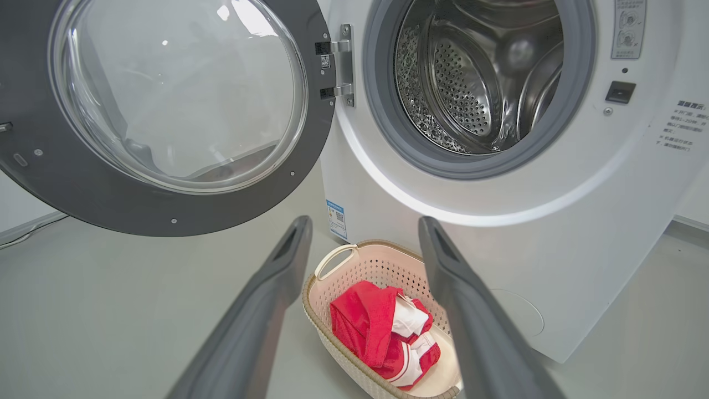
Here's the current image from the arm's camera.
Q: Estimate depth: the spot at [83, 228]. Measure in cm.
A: approx. 85.4 centimetres
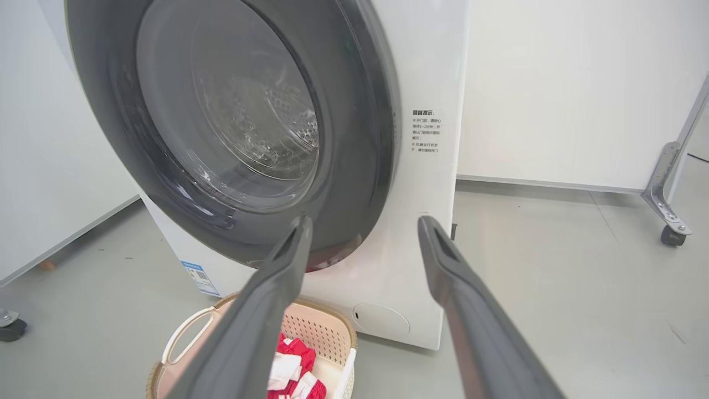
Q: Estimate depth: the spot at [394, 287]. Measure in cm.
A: approx. 42.2 centimetres
